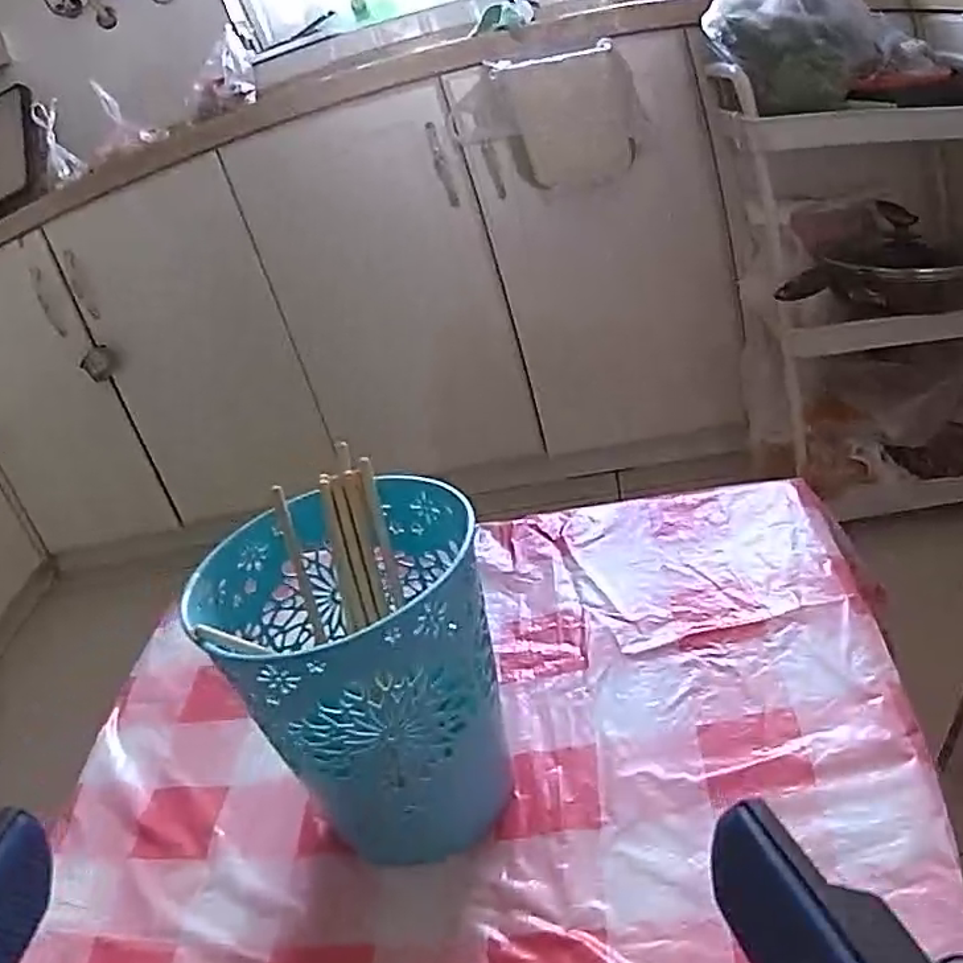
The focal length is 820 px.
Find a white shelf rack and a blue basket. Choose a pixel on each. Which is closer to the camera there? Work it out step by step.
White shelf rack: at (747, 130), depth ≈ 77.4 cm
Blue basket: at (386, 720), depth ≈ 32.7 cm
Comparison: 32.7 < 77.4
Answer: blue basket
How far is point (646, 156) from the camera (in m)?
1.021
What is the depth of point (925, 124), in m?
0.692
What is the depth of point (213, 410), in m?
1.436
